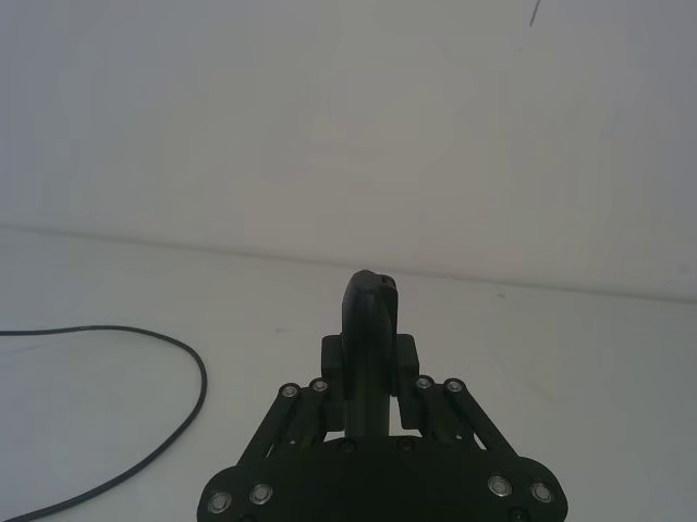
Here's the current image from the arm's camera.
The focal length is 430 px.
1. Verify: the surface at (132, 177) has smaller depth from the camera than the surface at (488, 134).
no
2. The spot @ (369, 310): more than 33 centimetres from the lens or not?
no
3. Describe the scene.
A black gripper points across a plain, pale surface toward a pale wall, with a dark, rounded upright shape between its jaws. A thin black cable curves across the left side, and a short dark line shows at the top right. The rest of the surface is mostly empty.
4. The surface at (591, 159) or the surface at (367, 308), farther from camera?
the surface at (591, 159)
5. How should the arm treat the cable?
Avoid snagging or pulling it.
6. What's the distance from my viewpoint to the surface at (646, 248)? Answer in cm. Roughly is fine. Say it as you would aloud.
fifty-one centimetres
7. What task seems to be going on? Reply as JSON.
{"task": "unclear", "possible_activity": "gripper holding or positioning a dark object"}
